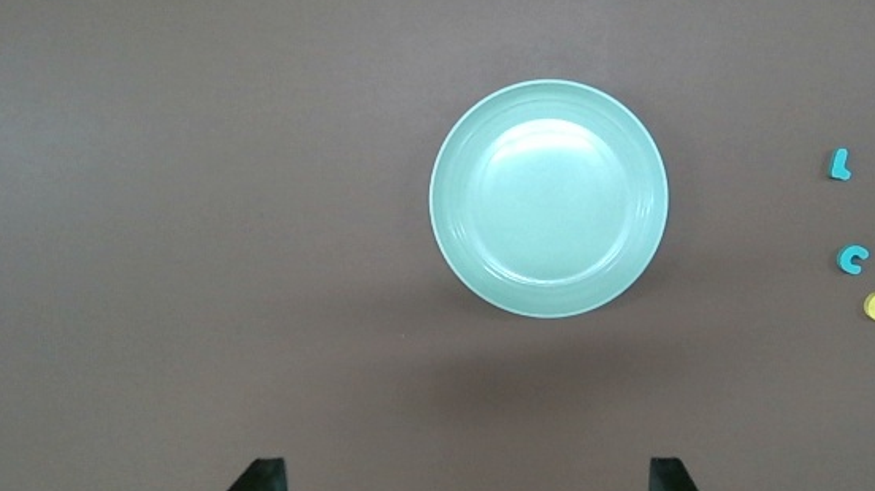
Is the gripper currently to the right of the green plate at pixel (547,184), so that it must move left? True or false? False
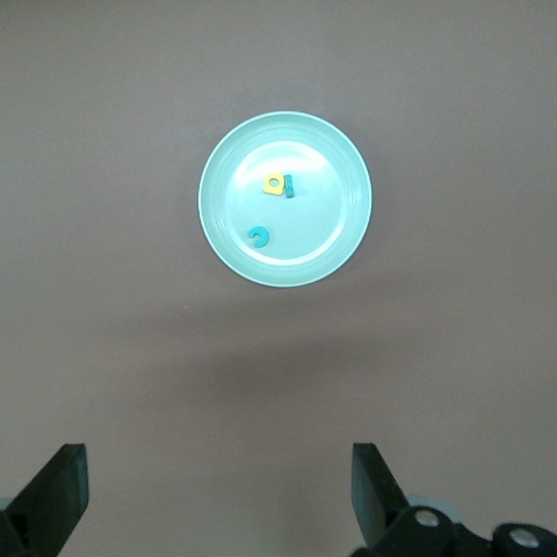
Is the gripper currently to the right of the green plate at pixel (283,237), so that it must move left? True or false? False
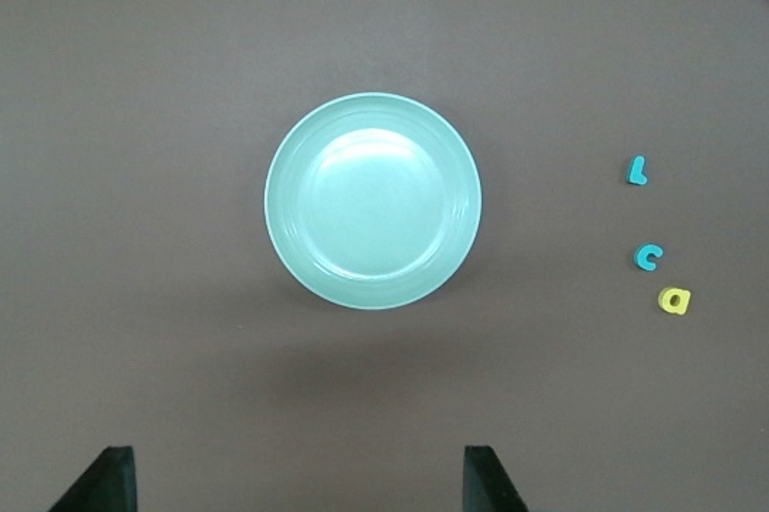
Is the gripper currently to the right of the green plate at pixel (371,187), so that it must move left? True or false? False
